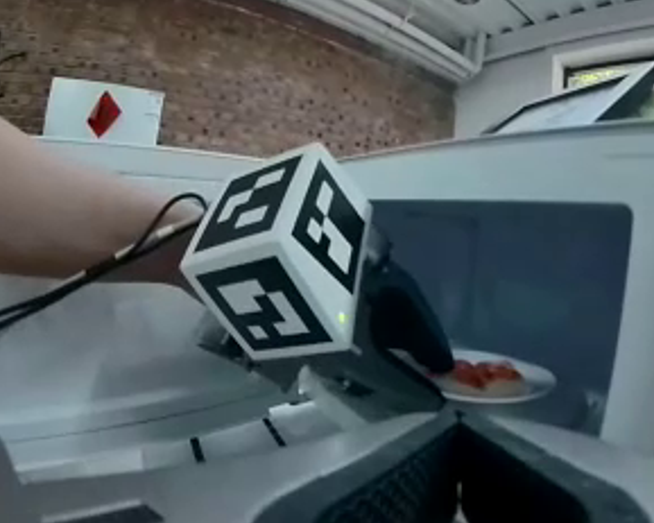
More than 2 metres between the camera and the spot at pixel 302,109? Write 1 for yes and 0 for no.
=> 1
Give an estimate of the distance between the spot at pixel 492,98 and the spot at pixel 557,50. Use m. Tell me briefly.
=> approx 0.74 metres
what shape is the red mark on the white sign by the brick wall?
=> a diamond
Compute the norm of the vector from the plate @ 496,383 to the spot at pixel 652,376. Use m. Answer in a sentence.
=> It's about 0.16 metres.
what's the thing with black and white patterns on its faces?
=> it's a white cube covered in black and white fiducial-style markers.
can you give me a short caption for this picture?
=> a hand-held gripper with a marker cube reaches toward a plate of reddish food in a white appliance.
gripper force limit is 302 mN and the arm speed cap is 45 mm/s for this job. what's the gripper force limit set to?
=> the gripper force limit is 302 mN.
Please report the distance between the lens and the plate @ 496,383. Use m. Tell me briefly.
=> 0.23 metres from the camera.
